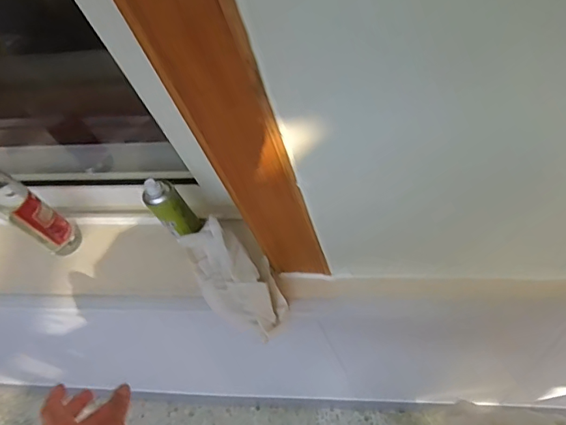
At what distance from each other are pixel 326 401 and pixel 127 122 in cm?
98.4

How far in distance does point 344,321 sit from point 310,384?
0.272m

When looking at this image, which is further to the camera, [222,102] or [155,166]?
[155,166]

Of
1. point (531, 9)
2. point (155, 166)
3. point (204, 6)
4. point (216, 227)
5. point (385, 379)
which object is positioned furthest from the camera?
point (385, 379)

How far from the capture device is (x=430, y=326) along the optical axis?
114.5 centimetres

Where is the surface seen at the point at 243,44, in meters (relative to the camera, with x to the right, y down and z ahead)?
(-0.029, -0.139, 0.403)

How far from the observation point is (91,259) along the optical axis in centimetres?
88.9

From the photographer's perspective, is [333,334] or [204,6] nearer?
[204,6]

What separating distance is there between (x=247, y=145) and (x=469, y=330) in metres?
0.867

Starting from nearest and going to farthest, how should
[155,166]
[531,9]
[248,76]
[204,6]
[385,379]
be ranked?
1. [204,6]
2. [248,76]
3. [531,9]
4. [155,166]
5. [385,379]

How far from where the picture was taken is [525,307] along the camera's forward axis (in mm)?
914

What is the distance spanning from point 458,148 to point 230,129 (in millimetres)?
471

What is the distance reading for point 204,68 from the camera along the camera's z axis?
16.83 inches

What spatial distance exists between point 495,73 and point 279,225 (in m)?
0.396

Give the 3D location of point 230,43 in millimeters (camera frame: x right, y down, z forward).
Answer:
(-40, -138, 403)

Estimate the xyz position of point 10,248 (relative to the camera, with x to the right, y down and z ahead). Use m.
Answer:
(-0.528, 0.080, 0.973)

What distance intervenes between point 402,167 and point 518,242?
27.9cm

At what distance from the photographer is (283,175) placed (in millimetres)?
538

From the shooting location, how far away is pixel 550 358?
990 mm

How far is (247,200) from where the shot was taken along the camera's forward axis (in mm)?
605

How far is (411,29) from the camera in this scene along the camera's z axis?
784mm

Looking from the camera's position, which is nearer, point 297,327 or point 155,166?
point 155,166

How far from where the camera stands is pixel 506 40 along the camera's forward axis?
0.612m
